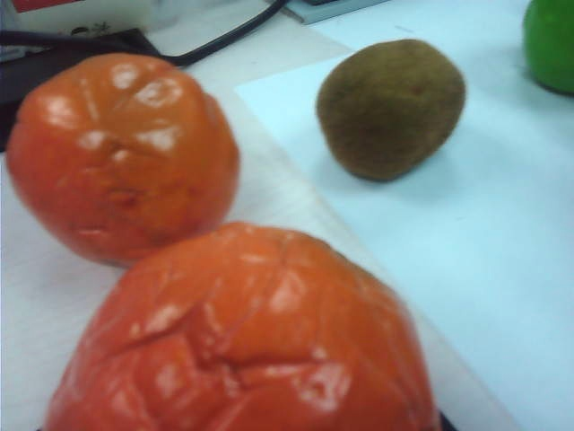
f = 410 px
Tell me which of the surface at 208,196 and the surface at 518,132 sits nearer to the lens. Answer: the surface at 208,196
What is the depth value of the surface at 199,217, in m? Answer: roughly 0.134 metres
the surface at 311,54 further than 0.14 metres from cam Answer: yes
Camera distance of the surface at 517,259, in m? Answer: roughly 0.164 metres
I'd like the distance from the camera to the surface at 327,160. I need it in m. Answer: roughly 0.206 metres
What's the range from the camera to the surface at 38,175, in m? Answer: roughly 0.121 metres
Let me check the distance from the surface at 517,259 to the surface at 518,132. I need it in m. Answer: roughly 0.088 metres
